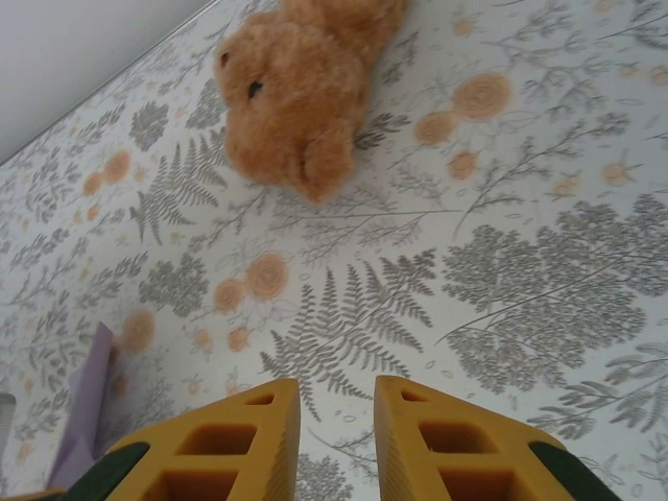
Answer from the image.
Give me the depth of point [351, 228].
31.8 centimetres
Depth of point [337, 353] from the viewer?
29.7 centimetres
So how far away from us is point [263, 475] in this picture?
5.7 centimetres
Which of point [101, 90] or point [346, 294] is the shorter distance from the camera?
point [346, 294]
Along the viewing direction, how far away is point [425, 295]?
28.1 centimetres
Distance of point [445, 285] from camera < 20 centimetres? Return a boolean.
false
